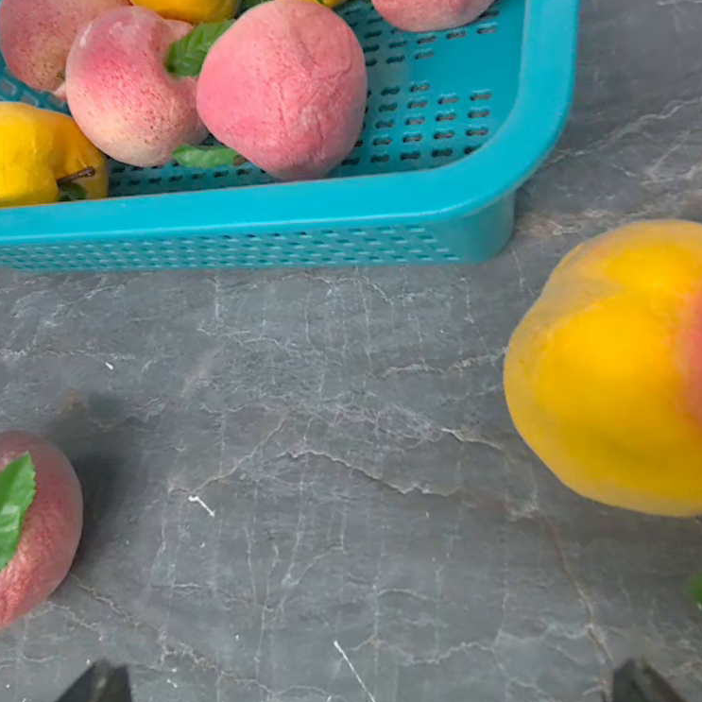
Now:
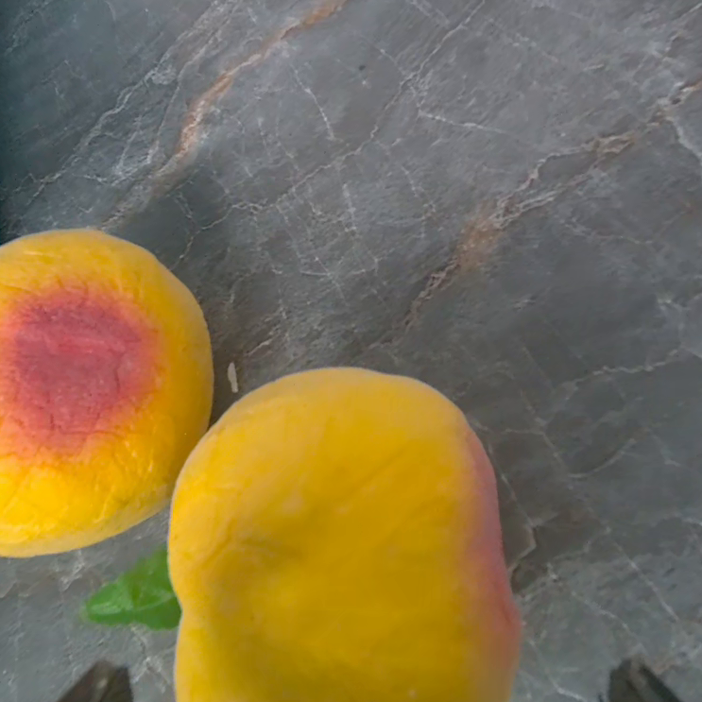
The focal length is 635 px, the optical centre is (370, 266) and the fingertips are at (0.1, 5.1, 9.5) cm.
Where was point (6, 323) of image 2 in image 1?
out of view
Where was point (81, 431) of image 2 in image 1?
out of view
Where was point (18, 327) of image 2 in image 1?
out of view
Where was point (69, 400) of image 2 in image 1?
out of view
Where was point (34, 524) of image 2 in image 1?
[635, 477]
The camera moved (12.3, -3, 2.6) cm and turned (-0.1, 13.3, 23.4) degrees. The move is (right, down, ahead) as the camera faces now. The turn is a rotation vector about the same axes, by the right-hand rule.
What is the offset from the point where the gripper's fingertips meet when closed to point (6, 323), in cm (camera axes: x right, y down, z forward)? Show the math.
Match in image 1: out of view, so can't triangulate
Estimated depth ≈ 14.4 cm
Right of the camera = (x - centre x) · depth / focal length = (6 - 370) · 14.4 / 635 = -8.3 cm
Down from the camera = (y - centre y) · depth / focal length = (323 - 266) · 14.4 / 635 = 1.3 cm
From the fingertips = (right, down, depth) - fingertips = (-8.3, 1.3, 14.4) - (0.1, 5.1, 9.5) = (-8.4, -3.8, 4.9) cm
Between the fingers? no
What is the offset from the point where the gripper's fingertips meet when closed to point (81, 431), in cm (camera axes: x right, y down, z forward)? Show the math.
Match in image 1: out of view, so can't triangulate
Estimated depth ≈ 14.1 cm
Right of the camera ≈ -6.4 cm
Down from the camera ≈ 3.4 cm
From the fingertips = (right, down, depth) - fingertips = (-6.4, 3.4, 14.1) - (0.1, 5.1, 9.5) = (-6.5, -1.7, 4.6) cm
Between the fingers? no
